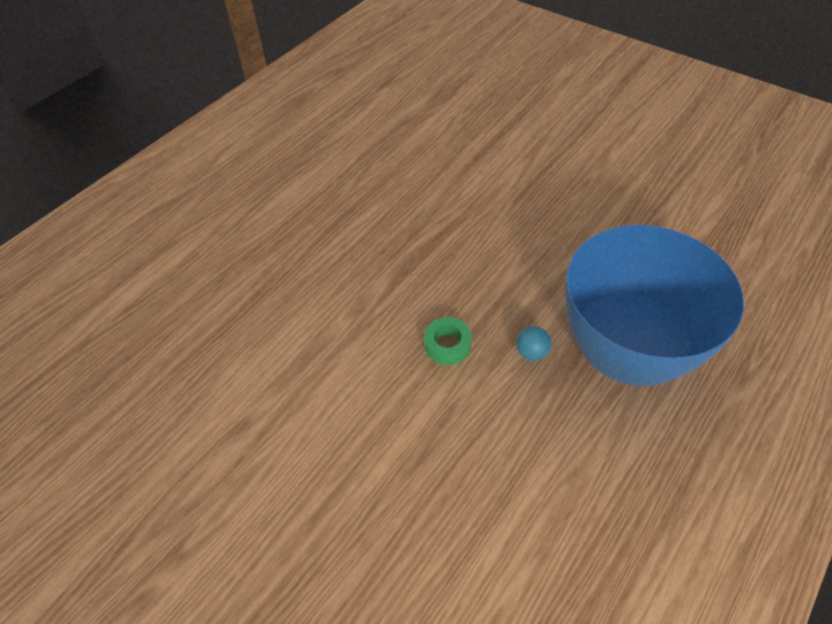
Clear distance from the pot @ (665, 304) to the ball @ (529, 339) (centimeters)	2.5 centimeters
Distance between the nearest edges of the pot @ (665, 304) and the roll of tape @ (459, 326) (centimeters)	11.1 centimeters
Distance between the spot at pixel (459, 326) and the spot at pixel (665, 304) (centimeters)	25.4 centimeters
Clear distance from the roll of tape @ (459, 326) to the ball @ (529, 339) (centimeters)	5.1 centimeters
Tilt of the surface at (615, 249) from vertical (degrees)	11 degrees
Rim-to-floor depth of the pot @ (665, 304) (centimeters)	9.4 centimeters
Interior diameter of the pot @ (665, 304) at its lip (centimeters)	18.0 centimeters
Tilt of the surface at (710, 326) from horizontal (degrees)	71 degrees
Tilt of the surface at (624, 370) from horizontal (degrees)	75 degrees
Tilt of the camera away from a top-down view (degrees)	37 degrees
